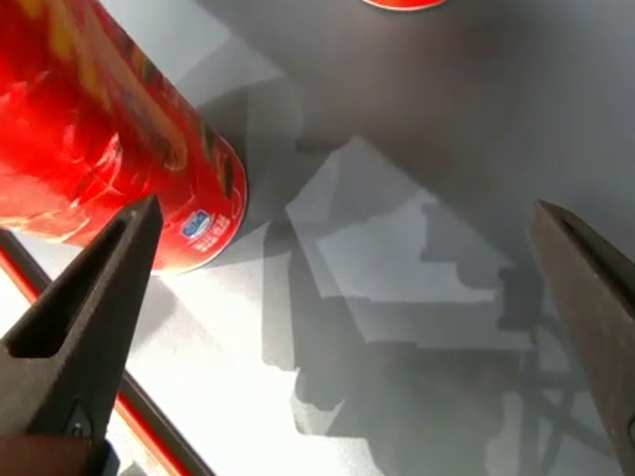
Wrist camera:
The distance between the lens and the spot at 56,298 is 3.4 inches.
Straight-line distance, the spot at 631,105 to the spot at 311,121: 5.8 inches.
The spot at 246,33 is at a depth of 9.4 inches.
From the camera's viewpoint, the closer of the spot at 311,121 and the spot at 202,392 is the spot at 202,392.
